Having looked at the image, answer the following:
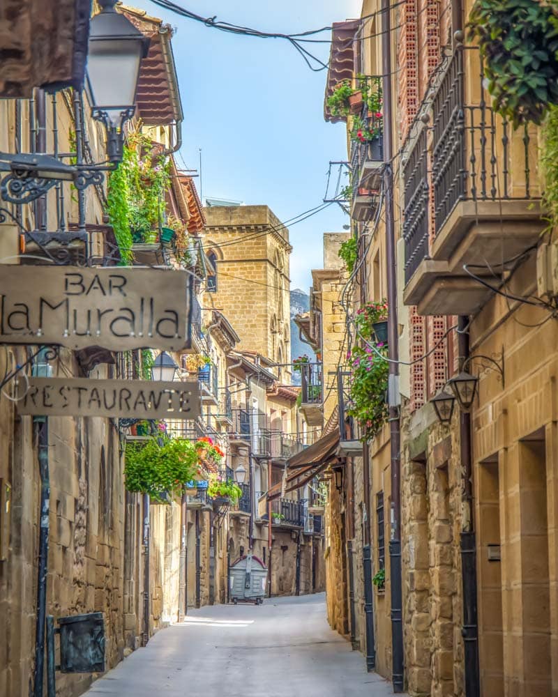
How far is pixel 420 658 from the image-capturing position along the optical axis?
14789 millimetres

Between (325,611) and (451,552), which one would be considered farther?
(325,611)

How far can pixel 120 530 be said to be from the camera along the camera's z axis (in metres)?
22.8

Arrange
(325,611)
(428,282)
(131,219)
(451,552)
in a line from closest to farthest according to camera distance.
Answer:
1. (428,282)
2. (451,552)
3. (131,219)
4. (325,611)

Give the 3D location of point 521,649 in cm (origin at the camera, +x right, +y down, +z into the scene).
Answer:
(167, 207, 926)

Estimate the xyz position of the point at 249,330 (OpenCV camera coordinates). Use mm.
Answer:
(-1667, -1000, 75625)

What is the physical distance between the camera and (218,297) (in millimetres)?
74250

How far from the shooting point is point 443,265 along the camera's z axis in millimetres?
9805

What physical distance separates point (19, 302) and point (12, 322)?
0.11 metres

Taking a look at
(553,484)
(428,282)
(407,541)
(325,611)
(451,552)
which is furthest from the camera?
(325,611)

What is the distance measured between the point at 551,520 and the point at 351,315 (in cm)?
1742

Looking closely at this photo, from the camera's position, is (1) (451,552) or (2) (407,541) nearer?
(1) (451,552)

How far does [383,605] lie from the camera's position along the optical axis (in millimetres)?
18297

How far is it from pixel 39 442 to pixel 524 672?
5.48 metres

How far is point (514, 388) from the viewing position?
32.0 ft

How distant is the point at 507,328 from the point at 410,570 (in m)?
5.98

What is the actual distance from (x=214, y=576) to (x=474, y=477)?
42264 millimetres

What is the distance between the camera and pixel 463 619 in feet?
38.2

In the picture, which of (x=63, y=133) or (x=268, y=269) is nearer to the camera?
(x=63, y=133)

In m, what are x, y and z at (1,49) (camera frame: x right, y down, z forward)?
(-1.29, -1.39, 6.24)

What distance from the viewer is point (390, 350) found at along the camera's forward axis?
16.9 m

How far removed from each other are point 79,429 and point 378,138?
19.7 ft

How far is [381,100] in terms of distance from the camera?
18781 mm
